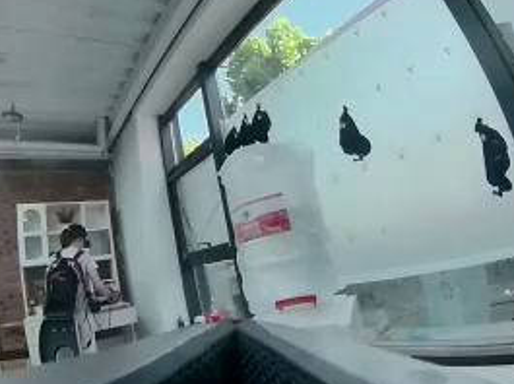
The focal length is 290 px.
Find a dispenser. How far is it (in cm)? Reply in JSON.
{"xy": [280, 260], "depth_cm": 71.9}
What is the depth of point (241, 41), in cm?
207.7
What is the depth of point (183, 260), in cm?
278.7
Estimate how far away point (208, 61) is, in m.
2.377
